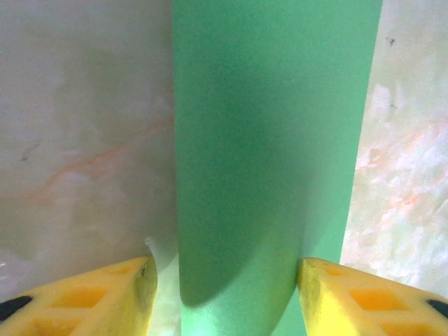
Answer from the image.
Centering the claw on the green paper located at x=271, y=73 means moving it 0.5 inches right and 2.2 inches up.
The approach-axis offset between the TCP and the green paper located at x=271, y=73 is 0.9 inches.
